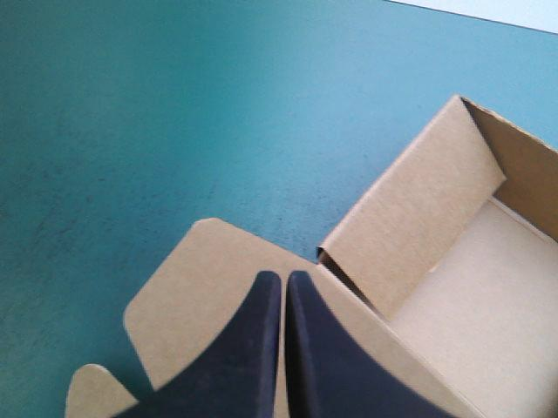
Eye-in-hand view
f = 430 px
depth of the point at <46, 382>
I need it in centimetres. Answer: 39.9 centimetres.
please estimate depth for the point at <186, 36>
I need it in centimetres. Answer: 53.5 centimetres.
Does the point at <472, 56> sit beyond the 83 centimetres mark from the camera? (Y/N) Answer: N.
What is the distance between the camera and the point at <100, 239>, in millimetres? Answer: 446 millimetres.
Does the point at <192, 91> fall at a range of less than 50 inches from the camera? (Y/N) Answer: Y.
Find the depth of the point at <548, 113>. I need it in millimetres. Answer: 483 millimetres.
